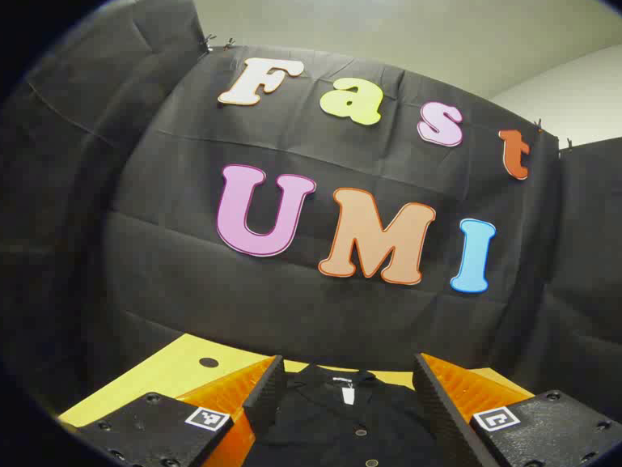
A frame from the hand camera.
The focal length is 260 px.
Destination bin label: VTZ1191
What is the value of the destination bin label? VTZ1191
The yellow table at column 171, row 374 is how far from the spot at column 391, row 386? 21.9 in
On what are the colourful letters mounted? On the black backdrop
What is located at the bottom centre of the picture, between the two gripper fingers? It is a black garment with buttons.
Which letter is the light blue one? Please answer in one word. I
